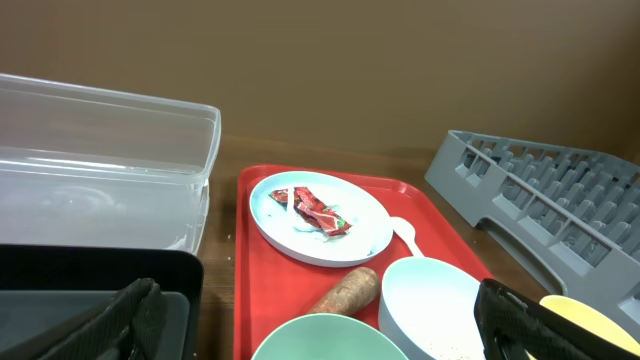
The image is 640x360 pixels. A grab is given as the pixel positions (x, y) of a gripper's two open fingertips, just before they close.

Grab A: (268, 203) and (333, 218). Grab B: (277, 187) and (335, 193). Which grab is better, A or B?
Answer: A

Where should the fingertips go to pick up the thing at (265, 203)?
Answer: [[279, 213], [344, 235]]

